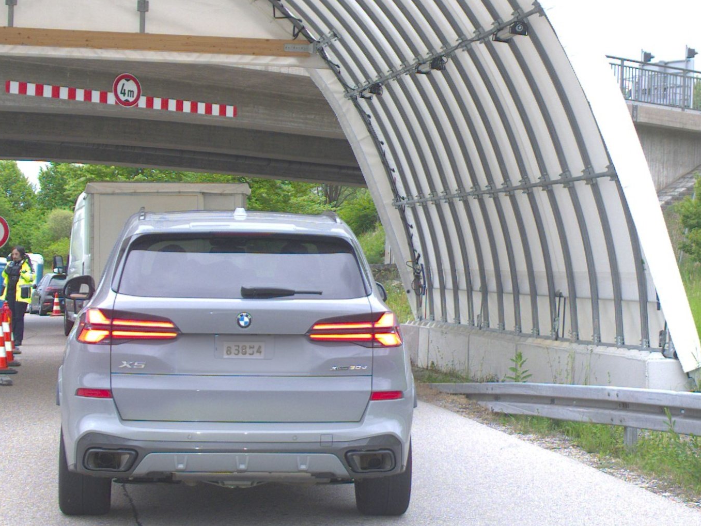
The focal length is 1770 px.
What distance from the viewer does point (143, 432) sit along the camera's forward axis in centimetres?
909

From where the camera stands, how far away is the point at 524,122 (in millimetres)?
20380

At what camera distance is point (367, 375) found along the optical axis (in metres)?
9.20

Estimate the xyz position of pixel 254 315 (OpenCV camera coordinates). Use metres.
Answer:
(-0.48, 0.27, 8.91)

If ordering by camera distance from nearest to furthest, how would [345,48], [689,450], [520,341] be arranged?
[689,450], [520,341], [345,48]

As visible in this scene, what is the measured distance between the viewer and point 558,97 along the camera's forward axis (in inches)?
748

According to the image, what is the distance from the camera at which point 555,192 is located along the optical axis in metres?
20.3

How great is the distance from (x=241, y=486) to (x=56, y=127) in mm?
35396

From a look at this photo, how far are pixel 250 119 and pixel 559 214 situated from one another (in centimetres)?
2159

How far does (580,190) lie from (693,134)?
3074 centimetres

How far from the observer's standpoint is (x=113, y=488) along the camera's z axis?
9.40 m

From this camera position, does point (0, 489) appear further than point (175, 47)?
No

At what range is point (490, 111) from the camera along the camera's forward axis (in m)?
21.5

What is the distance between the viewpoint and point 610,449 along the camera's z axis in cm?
1397

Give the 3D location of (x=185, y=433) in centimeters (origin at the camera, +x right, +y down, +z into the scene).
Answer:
(-85, 87, 908)

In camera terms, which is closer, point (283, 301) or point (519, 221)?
point (283, 301)

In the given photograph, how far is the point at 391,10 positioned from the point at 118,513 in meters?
13.9

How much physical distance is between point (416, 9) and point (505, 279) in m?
3.83

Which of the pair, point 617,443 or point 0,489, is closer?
point 0,489

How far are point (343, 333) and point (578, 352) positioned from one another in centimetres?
1044

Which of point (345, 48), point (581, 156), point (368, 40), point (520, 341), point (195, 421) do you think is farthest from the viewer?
point (345, 48)

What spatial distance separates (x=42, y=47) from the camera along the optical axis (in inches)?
1010

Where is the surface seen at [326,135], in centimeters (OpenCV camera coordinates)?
(-68, -353, 4914)
